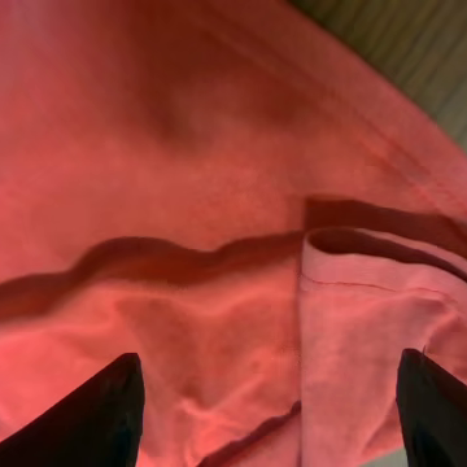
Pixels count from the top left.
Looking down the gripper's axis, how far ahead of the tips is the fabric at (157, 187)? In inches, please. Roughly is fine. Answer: Approx. 3in.
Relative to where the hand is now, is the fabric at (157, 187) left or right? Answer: I'm going with left.
